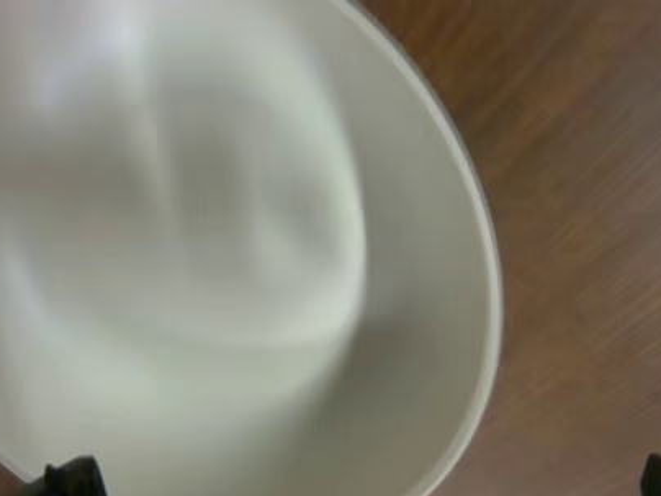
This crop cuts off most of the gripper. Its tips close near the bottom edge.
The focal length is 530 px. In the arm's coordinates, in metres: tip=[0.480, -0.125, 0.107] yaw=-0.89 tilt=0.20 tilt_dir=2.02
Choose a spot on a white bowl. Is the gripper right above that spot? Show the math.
White bowl: at (172, 234)
Going straight down, the gripper lands at: (420, 285)
Offset right in the image ≈ -0.094 m
Offset up in the image ≈ 0.013 m
Image right, in the arm's axes = (cos(yaw), sin(yaw)) = (cos(-0.89), sin(-0.89)) = (0.629, -0.777)
Image up, in the arm's axes = (-sin(yaw), cos(yaw)) = (0.777, 0.629)
Move = offset right · image right + offset up · image up = -0.094 · (0.629, -0.777) + 0.013 · (0.777, 0.629) = (-0.049, 0.081) m
New position = tip + move = (0.480, -0.125) + (-0.049, 0.081) = (0.431, -0.044) m
Length of the move = √((-0.049)² + 0.081²) = 0.095 m
Lined up (within 0.02 m)? 0.095 ≥ 0.02, so no
